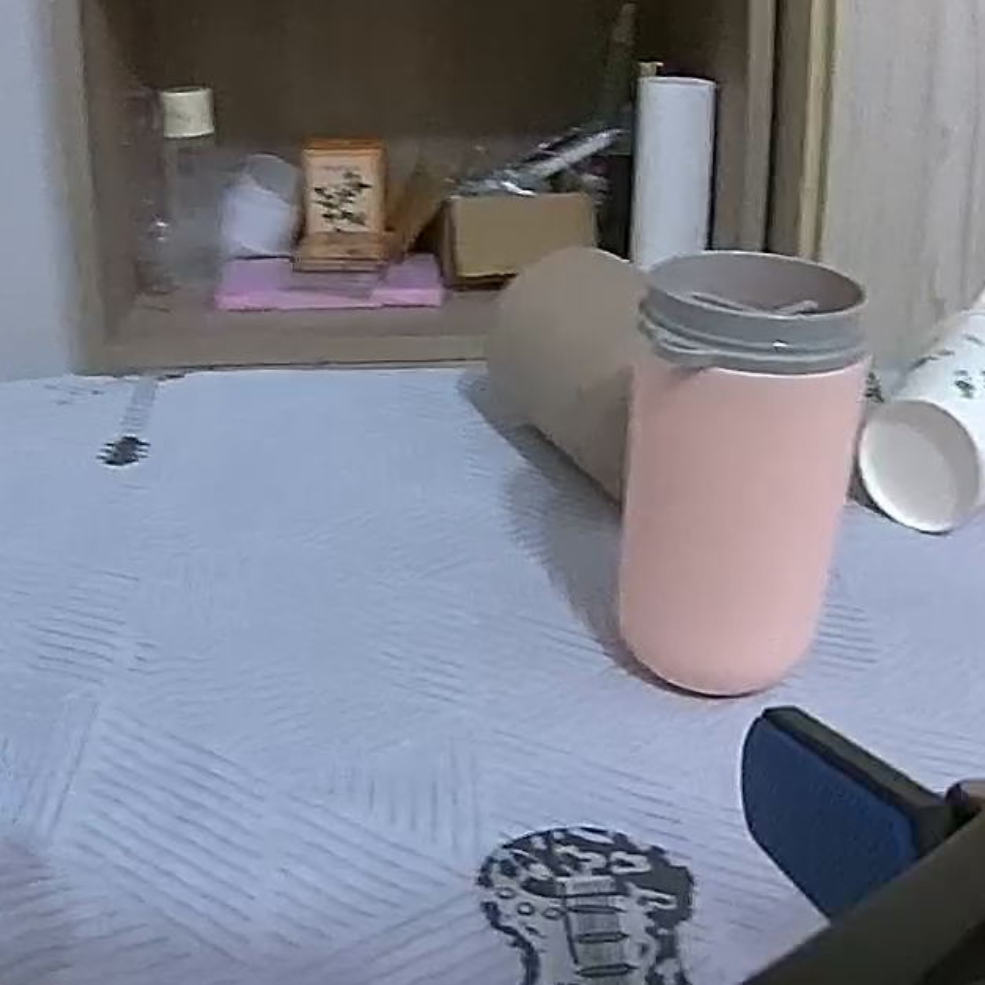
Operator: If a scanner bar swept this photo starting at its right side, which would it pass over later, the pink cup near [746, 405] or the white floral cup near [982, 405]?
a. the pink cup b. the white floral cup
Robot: a. the pink cup
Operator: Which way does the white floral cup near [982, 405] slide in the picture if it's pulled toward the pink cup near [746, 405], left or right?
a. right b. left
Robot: b. left
